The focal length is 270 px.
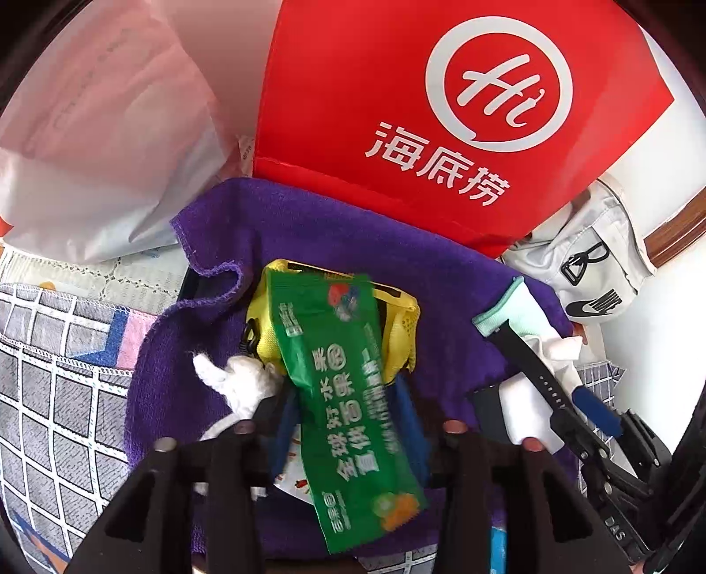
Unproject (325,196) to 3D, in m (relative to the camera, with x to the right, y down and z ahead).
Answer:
(-0.015, -0.074, 0.171)

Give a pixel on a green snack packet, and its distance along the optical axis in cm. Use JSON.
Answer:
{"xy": [348, 397], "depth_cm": 10.7}

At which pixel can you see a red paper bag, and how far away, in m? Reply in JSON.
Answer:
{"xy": [419, 110], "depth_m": 0.109}

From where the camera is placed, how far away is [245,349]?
0.404ft

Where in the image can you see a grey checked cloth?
(53, 375)

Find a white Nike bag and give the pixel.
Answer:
(591, 265)

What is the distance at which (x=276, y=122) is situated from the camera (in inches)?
4.87

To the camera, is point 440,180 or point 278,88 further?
point 440,180

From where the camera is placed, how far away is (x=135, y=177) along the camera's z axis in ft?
0.306

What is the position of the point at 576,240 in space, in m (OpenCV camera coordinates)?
(0.237, -0.069, 0.201)

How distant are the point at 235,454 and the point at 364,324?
0.081 meters

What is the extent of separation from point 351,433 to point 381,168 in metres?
0.145

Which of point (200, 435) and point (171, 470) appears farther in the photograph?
point (200, 435)

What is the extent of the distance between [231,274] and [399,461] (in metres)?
0.117

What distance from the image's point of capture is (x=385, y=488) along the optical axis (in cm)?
9.2

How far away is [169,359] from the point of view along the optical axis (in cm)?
10.3

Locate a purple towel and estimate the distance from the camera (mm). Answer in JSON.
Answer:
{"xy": [335, 238], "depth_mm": 179}

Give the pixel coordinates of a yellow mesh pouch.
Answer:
[397, 326]

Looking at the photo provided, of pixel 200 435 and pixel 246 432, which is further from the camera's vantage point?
pixel 200 435

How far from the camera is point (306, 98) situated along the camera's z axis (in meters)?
0.109

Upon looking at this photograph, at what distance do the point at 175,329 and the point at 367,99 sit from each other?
0.476 feet

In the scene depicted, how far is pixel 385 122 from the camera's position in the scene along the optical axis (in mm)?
119

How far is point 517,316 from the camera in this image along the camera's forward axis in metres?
0.208
